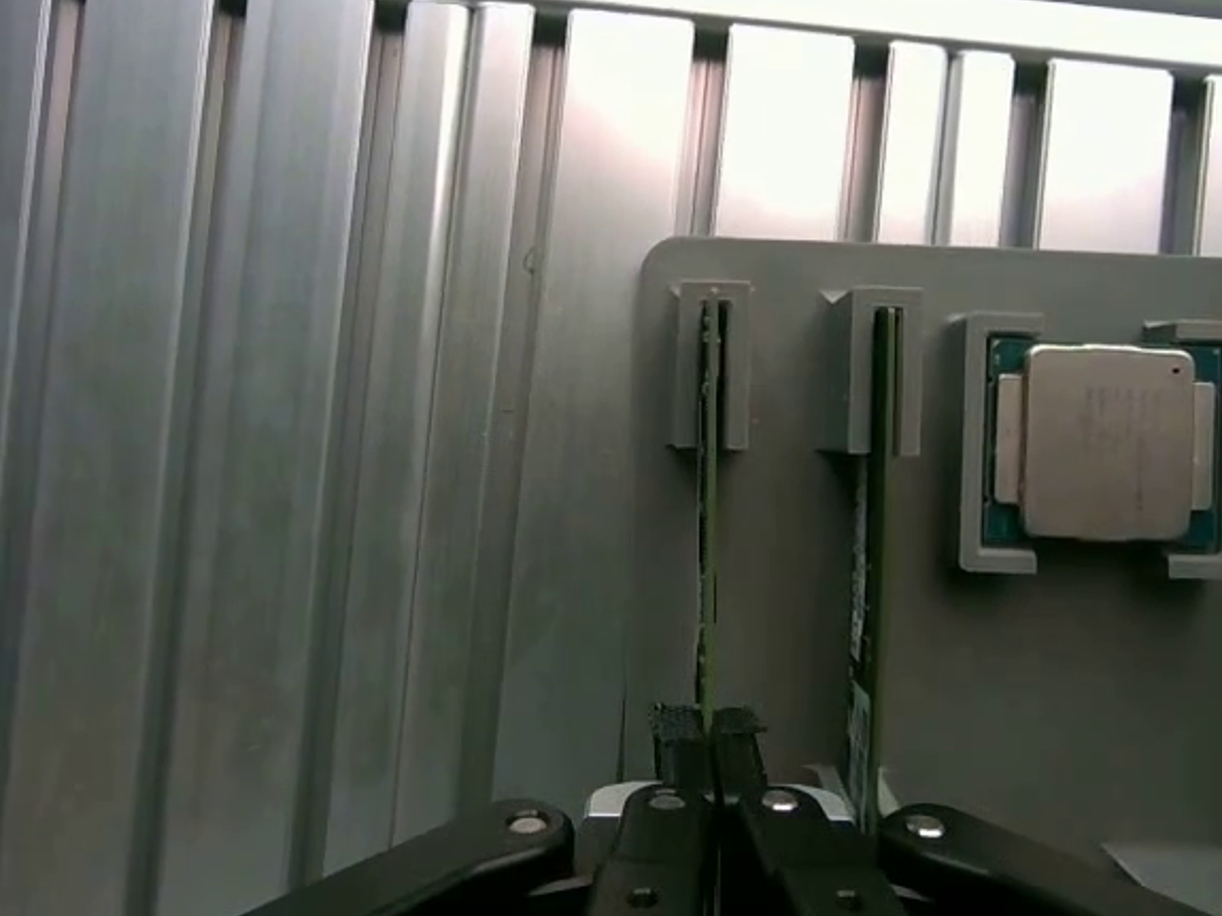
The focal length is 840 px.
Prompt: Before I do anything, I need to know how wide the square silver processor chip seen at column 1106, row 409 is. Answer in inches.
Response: ~1.5 in

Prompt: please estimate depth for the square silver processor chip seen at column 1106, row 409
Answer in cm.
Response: ~18.4 cm

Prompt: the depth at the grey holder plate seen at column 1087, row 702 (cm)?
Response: ~19.8 cm

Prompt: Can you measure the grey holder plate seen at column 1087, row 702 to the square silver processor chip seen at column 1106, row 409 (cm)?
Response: ~7.1 cm

